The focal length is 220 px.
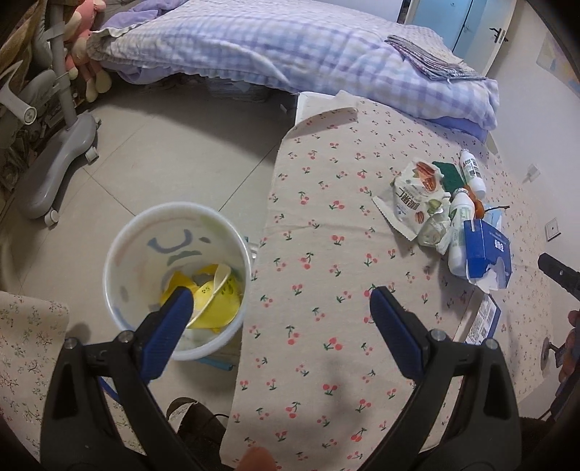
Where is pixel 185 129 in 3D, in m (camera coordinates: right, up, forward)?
(-0.376, 0.384, 0.756)

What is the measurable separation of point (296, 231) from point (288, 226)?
0.44 inches

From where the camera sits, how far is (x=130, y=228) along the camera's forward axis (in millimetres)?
233

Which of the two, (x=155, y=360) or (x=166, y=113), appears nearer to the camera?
(x=155, y=360)

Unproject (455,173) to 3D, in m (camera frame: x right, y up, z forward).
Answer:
(0.282, 0.088, 0.271)

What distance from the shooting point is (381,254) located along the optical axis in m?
0.232

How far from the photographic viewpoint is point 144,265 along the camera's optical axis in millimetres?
290

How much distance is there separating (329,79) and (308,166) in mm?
298

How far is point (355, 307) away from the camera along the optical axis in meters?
0.205

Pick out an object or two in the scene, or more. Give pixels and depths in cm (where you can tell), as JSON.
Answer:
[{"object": "white trash bin", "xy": [123, 261], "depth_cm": 23.4}, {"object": "snack bag", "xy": [413, 199], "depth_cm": 23.1}, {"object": "grey wheeled chair", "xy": [54, 152]}]

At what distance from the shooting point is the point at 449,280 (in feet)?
0.726

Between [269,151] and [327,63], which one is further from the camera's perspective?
[269,151]

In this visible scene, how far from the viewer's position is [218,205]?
2.023ft

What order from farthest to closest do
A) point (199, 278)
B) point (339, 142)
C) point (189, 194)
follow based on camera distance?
1. point (189, 194)
2. point (199, 278)
3. point (339, 142)

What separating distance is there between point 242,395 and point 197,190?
0.581 m

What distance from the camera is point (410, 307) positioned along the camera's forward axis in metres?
0.205

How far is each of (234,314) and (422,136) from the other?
48.4 cm

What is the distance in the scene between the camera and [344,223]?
24.9cm
